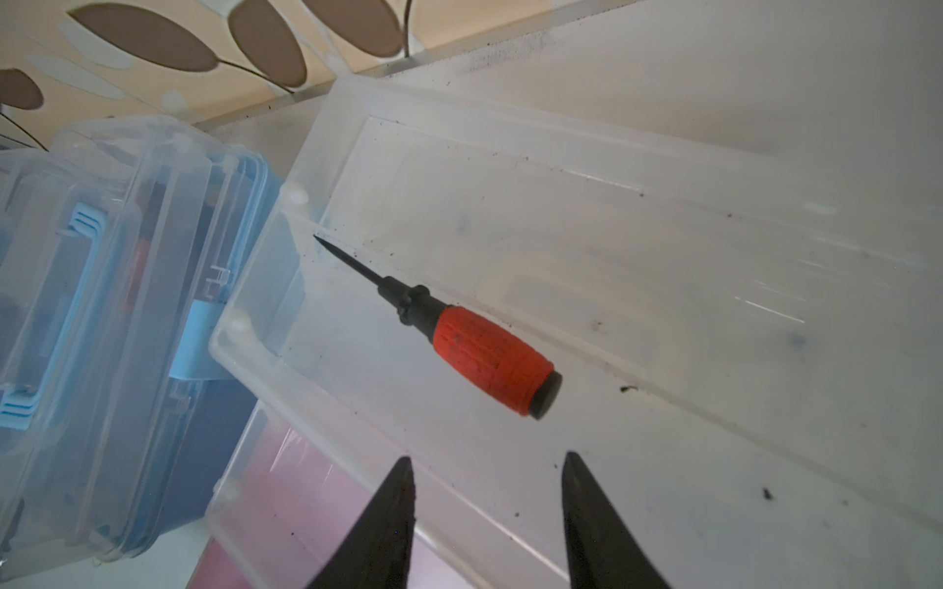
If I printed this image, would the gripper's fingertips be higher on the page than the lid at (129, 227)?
no
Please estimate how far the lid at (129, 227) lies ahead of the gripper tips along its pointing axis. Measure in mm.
134 millimeters
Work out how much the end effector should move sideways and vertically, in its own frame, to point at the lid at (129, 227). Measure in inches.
left: 8.5 inches, up: 1.2 inches
